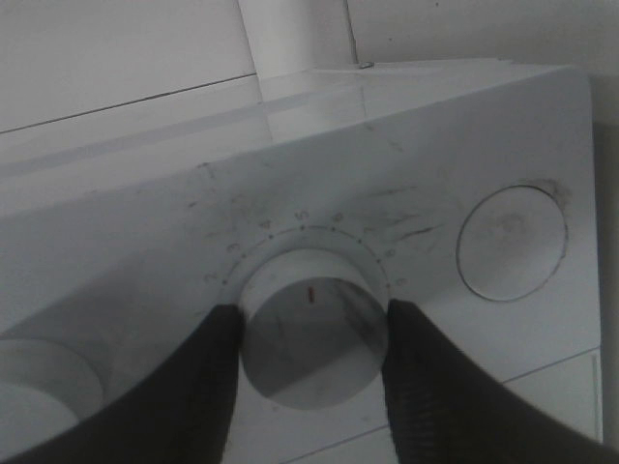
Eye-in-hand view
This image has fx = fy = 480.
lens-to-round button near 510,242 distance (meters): 0.145
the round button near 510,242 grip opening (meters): 0.036
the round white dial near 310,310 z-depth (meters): 0.114
